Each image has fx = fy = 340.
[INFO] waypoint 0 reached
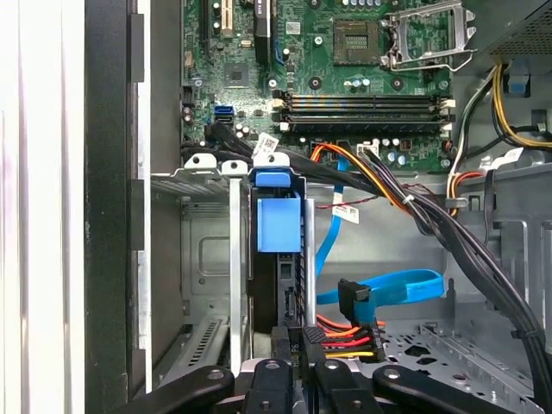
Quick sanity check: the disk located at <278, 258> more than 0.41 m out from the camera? No.
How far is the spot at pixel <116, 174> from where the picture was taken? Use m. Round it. Roughly 0.15 m.
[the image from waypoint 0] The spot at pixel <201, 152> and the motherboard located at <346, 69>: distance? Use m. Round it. Roughly 0.16 m.
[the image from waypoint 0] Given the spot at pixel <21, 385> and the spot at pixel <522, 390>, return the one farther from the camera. The spot at pixel <21, 385>.
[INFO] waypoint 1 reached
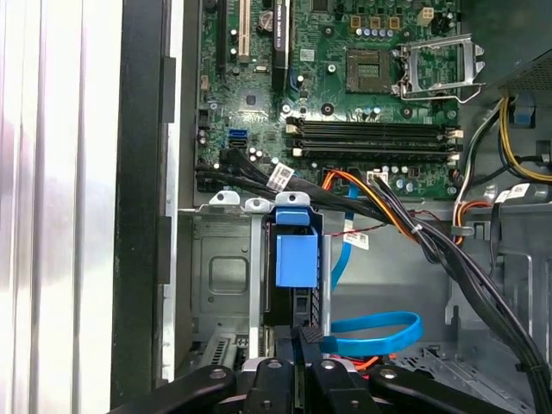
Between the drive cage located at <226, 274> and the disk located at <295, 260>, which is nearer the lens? The disk.
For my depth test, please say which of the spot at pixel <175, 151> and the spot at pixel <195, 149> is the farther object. The spot at pixel <195, 149>.
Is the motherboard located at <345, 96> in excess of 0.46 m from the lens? No.
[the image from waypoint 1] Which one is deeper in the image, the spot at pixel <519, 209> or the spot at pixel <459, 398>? The spot at pixel <519, 209>.
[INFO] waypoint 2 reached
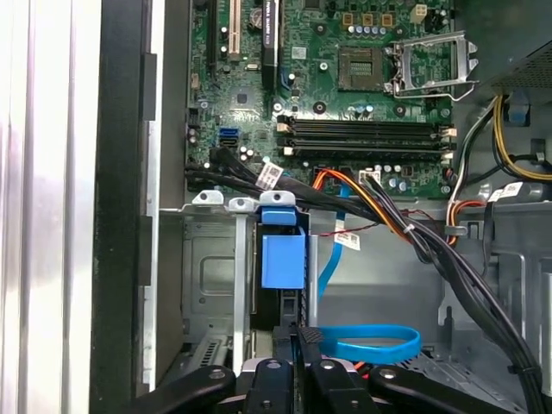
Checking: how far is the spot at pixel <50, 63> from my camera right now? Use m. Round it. Roughly 0.33 m.
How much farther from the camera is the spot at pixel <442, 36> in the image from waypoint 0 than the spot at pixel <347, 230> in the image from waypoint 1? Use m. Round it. 0.04 m.
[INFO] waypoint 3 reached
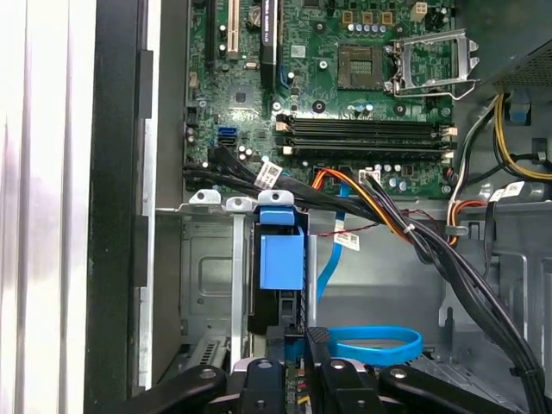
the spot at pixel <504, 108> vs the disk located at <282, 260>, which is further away The spot at pixel <504, 108>.
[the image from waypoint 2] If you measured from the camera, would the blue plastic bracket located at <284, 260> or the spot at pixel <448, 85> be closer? The blue plastic bracket located at <284, 260>.
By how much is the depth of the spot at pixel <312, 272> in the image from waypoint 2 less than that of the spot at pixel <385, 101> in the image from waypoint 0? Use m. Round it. 0.12 m.
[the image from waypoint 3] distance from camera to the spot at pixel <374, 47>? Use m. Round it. Roughly 0.31 m.
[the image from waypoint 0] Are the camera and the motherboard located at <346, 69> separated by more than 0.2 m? Yes.
